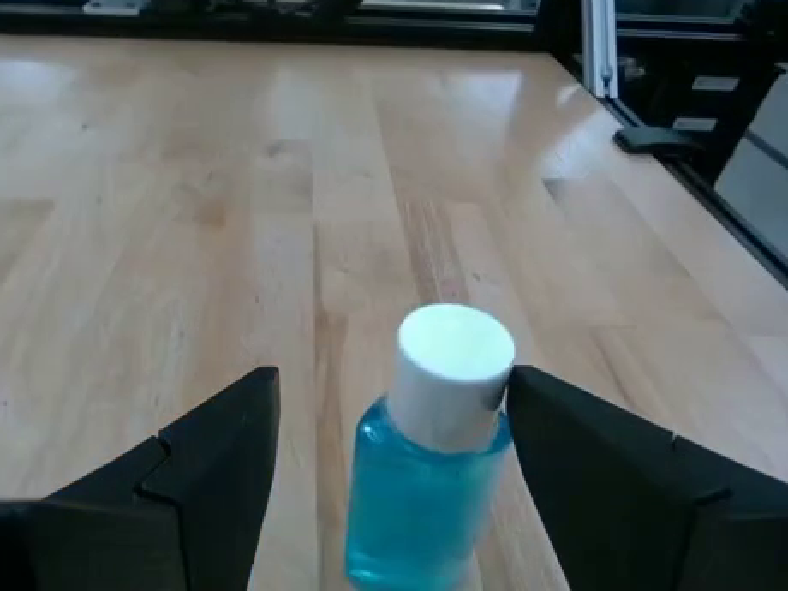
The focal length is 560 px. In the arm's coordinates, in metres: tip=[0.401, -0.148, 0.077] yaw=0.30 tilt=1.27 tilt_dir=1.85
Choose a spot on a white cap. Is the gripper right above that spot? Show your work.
White cap: at (456, 345)
Spot straight below the gripper: (389, 396)
Offset right in the picture ≈ 0.011 m
Offset up in the picture ≈ 0.002 m
Picture right, in the arm's axes = (cos(yaw), sin(yaw)) = (cos(0.30), sin(0.30)) = (0.955, 0.296)
Picture up, in the arm's axes = (-sin(yaw), cos(yaw)) = (-0.296, 0.955)
Move = offset right × picture right + offset up × picture up = 0.011 × (0.955, 0.296) + 0.002 × (-0.296, 0.955) = (0.010, 0.005) m
Target = tip + move = (0.401, -0.148) + (0.010, 0.005) = (0.411, -0.143) m
Distance to move = √(0.010² + 0.005²) = 0.011 m
Lined up (within 0.02 m)? 0.011 < 0.02, so yes
